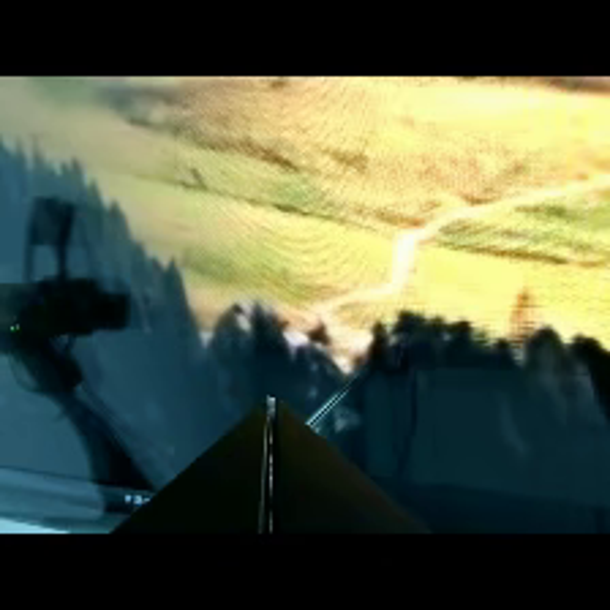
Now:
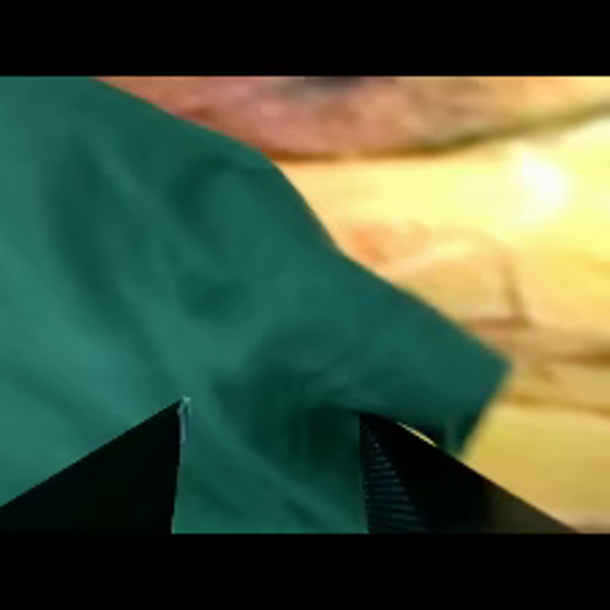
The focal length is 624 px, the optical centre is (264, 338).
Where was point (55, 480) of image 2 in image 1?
on the gripper
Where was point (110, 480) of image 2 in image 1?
on the gripper
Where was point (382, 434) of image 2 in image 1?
on the gripper
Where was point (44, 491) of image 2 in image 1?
on the gripper
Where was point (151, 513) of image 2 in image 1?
on the gripper
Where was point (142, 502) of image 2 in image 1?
on the gripper
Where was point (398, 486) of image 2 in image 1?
on the gripper
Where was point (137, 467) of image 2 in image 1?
on the gripper
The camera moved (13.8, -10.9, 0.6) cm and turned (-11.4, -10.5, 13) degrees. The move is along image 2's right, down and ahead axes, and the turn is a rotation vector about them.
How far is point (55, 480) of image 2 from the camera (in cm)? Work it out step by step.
Match in image 1: it moves with the camera, so can't triangulate
Depth ≈ 14.0 cm
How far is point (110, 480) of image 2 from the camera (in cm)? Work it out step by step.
Match in image 1: it moves with the camera, so can't triangulate
Depth ≈ 14.1 cm
